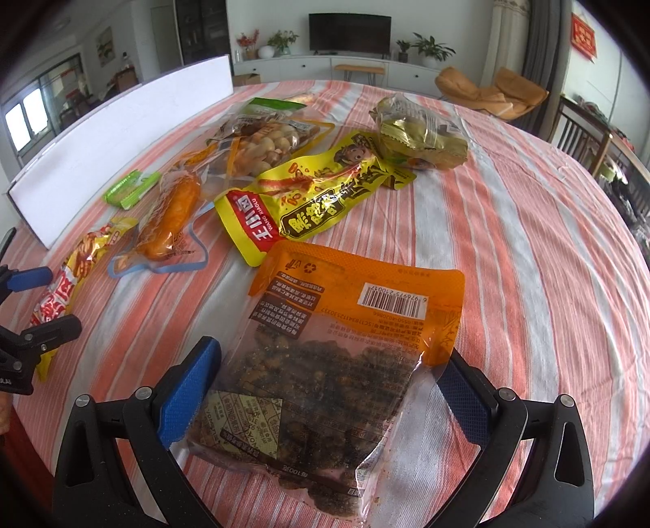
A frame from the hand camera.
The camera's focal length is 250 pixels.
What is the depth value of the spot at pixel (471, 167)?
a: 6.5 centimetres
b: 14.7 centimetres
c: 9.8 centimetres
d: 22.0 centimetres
d
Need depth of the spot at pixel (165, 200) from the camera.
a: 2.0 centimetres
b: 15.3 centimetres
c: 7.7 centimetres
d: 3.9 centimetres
b
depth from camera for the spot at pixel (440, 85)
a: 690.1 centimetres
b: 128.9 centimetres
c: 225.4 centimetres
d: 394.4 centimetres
b
